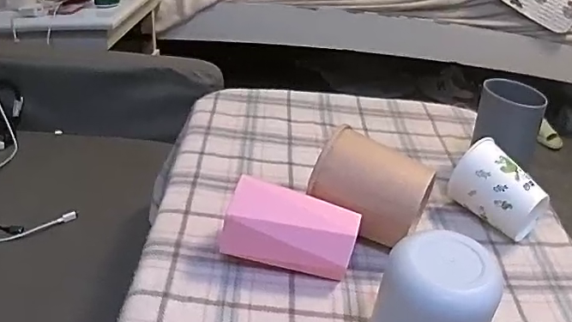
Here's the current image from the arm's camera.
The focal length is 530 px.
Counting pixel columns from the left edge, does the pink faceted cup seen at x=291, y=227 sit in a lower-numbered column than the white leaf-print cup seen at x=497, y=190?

yes

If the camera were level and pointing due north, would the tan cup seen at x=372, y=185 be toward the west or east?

east

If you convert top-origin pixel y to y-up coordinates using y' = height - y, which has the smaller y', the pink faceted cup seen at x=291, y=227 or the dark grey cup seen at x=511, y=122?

the pink faceted cup

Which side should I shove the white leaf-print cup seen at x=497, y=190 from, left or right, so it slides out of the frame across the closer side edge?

left

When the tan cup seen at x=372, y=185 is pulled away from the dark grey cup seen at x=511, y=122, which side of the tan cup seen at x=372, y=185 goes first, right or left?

left

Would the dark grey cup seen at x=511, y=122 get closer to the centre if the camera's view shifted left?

no

